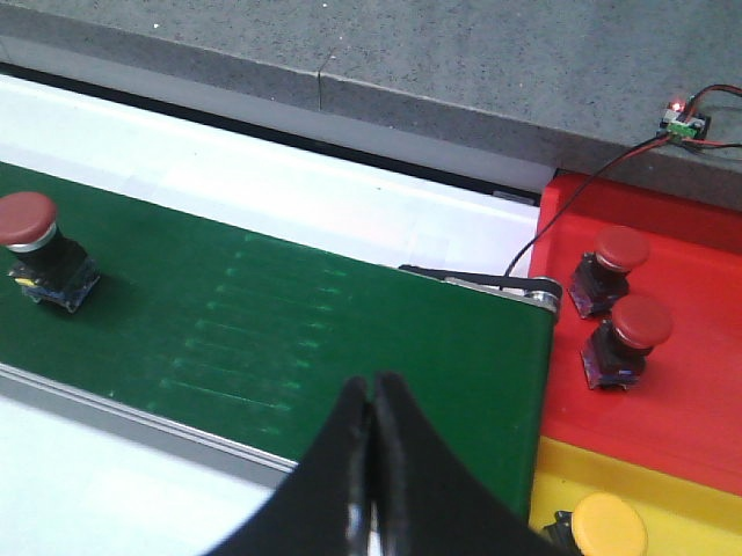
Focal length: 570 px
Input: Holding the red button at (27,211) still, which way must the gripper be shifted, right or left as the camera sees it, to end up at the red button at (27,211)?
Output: Left.
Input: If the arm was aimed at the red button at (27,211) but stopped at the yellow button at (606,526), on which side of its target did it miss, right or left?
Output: Right.
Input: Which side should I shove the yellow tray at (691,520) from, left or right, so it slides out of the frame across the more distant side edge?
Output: Right.
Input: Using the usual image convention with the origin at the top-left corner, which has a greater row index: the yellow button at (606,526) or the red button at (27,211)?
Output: The yellow button.
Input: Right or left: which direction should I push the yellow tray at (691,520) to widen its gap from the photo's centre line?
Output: Right.
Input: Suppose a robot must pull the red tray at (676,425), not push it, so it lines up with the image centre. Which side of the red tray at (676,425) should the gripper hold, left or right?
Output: Left.
